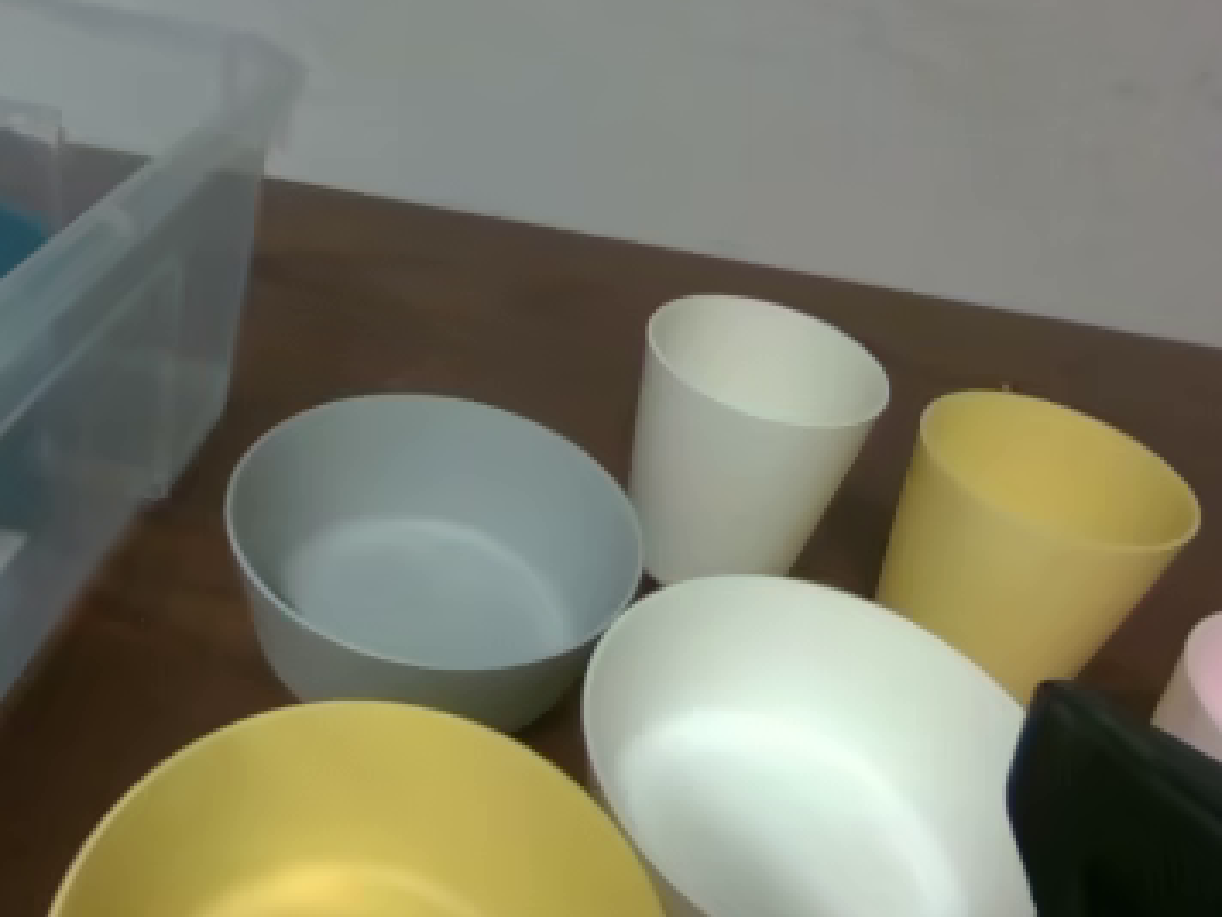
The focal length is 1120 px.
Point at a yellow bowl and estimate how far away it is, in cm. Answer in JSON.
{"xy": [355, 843], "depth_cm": 26.2}
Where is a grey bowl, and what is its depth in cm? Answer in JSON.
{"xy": [430, 527], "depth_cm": 38.0}
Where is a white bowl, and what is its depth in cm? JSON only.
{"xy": [798, 726], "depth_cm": 31.9}
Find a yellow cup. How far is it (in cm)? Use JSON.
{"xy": [1041, 578], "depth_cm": 29.8}
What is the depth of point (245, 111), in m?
0.328
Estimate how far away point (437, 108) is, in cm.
59.3
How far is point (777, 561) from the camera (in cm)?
36.0
